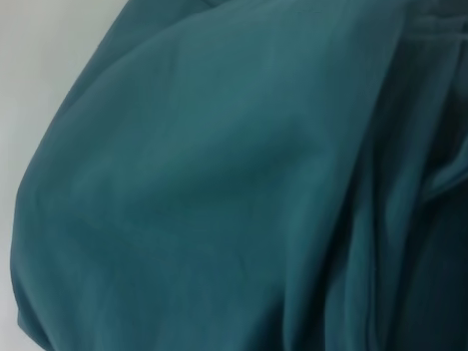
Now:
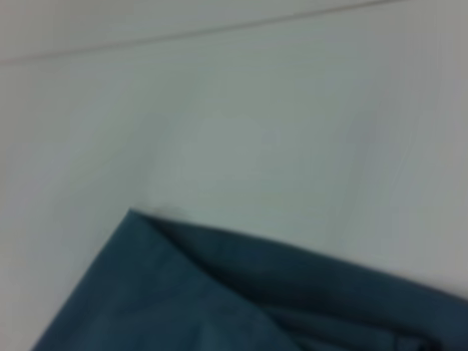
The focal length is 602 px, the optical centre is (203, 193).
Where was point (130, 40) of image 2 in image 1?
out of view
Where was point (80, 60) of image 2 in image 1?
out of view
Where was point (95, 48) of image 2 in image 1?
out of view
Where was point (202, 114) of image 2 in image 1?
out of view
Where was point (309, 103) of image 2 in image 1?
out of view
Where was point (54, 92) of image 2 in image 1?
out of view
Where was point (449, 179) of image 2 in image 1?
out of view
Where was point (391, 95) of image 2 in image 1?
out of view
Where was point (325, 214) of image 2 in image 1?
out of view
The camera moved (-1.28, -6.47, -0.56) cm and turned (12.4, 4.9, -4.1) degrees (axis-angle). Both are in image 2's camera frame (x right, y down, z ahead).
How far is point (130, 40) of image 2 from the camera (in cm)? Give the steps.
In image 1: out of view, so can't triangulate
Estimated depth ~ 49.6 cm
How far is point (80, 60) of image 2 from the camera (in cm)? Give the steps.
In image 1: out of view, so can't triangulate
Estimated depth ~ 52.9 cm
